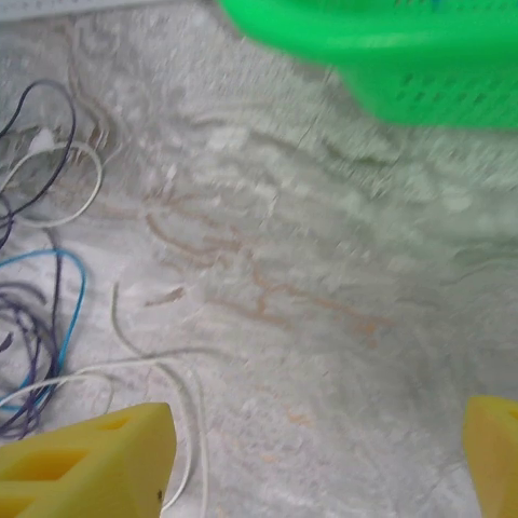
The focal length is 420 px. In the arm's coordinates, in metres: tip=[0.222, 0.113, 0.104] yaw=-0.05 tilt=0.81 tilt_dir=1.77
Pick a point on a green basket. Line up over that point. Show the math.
Green basket: at (476, 64)
Where the gripper would land: (372, 413)
Error right in the picture ≈ 0.044 m
Error up in the picture ≈ 0.081 m
Picture right, in the arm's axes = (cos(yaw), sin(yaw)) = (cos(-0.05), sin(-0.05)) = (0.999, -0.050)
Picture up, in the arm's axes = (-sin(yaw), cos(yaw)) = (0.050, 0.999)
Move = error right × picture right + error up × picture up = 0.044 × (0.999, -0.050) + 0.081 × (0.050, 0.999) = (0.048, 0.079) m
Goal = tip + move = (0.222, 0.113) + (0.048, 0.079) = (0.270, 0.192) m
Length of the move = √(0.048² + 0.079²) = 0.092 m
Lined up to begin with (within 0.02 m)? 0.092 ≥ 0.02, so no
